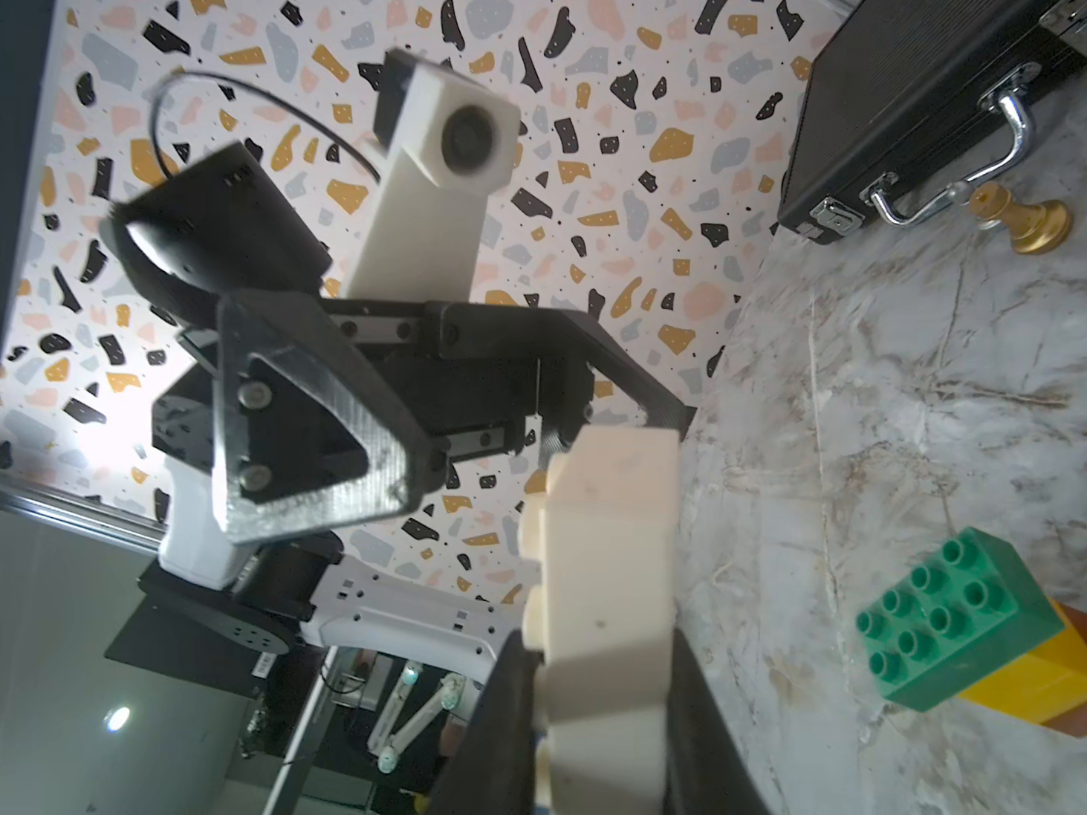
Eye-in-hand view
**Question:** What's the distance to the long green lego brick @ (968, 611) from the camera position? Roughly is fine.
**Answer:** I'd say 17 cm.

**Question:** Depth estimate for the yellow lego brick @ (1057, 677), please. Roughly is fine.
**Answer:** Approximately 17 cm.

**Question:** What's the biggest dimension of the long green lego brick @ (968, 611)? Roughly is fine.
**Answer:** 7 cm, roughly.

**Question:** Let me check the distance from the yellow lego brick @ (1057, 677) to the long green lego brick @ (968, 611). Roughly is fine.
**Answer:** Best guess: 4 cm.

